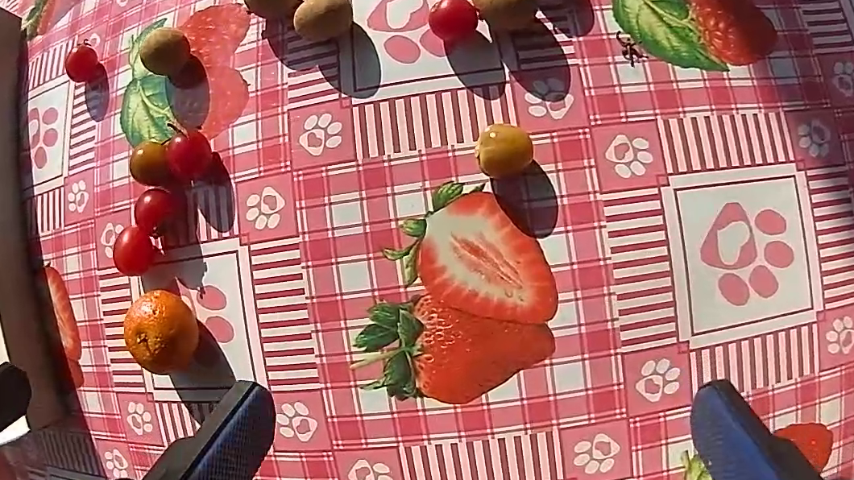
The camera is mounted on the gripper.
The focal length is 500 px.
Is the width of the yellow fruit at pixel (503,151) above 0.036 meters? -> No.
